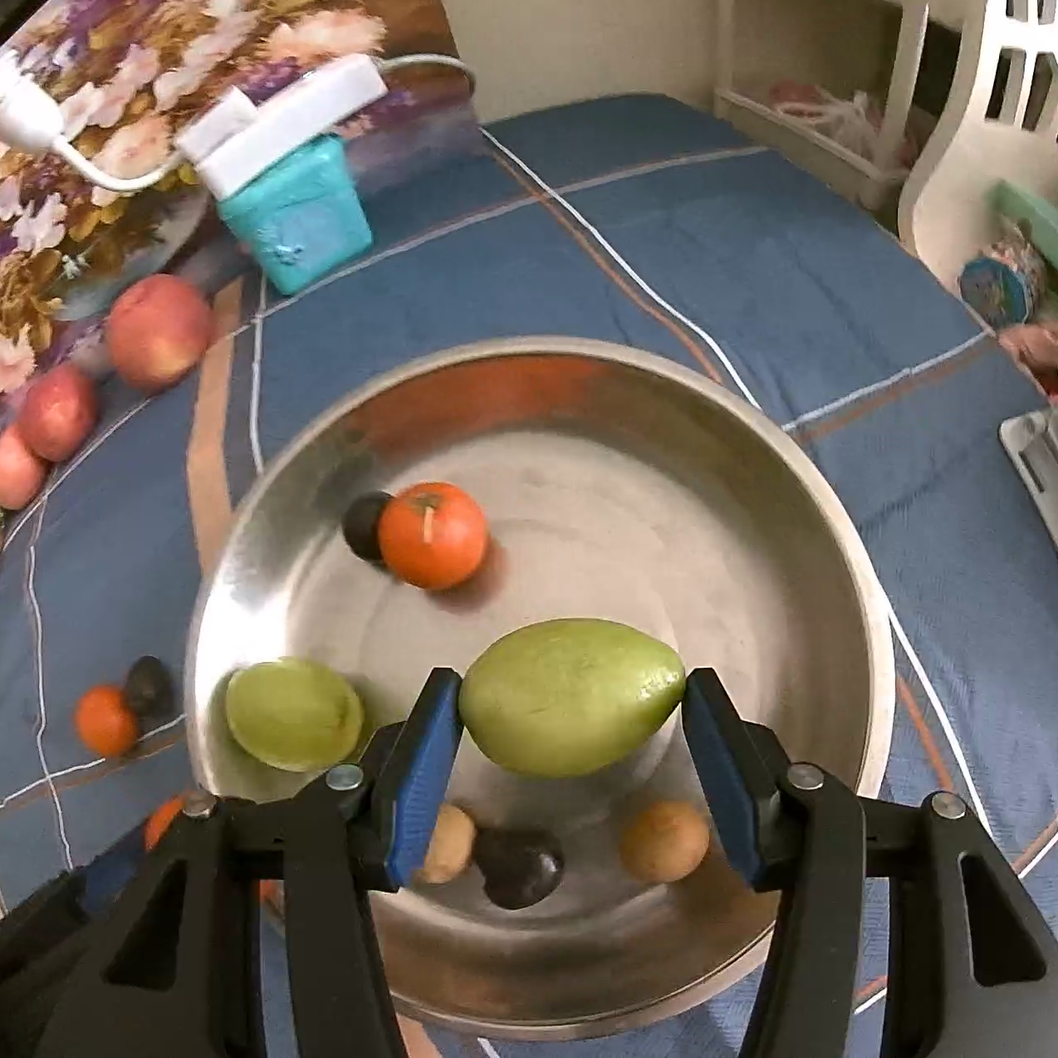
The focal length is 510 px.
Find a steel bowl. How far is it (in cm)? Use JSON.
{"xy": [642, 497], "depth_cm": 18.1}
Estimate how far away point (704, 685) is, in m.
0.108
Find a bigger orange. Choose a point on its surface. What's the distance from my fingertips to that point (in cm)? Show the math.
Where the fingertips would meet: pixel (572, 689), depth ≈ 12.9 cm
Bigger orange: pixel (434, 527), depth ≈ 15.4 cm
Ahead = object depth - fingertip depth = 15.4 - 12.9 = 2.5 cm
Right of the fingertips ≈ -4.2 cm
Down from the fingertips ≈ -4.3 cm
Distance = √(ahead² + right² + down²) = √(2.5² + (-4.2)² + (-4.3)²) = 6.5 cm
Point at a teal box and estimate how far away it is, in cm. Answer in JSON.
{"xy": [301, 216], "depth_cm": 21.9}
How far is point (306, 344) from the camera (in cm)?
23.1
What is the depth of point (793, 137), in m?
0.297
